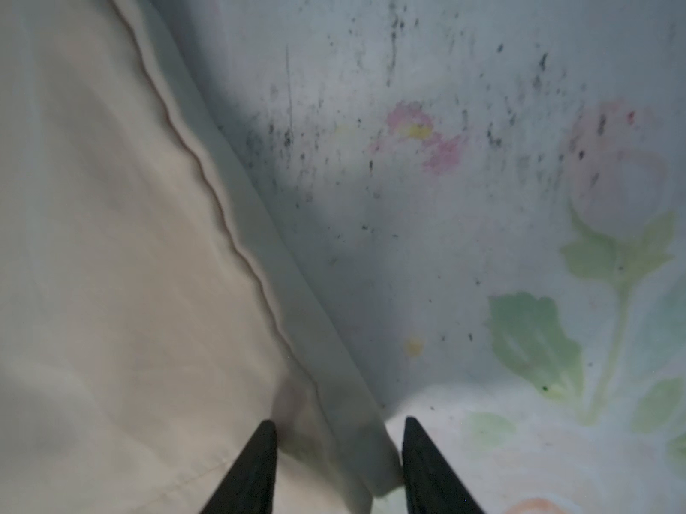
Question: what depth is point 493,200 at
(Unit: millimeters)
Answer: 101 mm

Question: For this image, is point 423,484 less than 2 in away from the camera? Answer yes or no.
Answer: No

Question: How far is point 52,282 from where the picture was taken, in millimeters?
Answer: 88 mm

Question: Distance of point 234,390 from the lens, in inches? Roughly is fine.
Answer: 4 in

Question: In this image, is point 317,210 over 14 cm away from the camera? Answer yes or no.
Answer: No

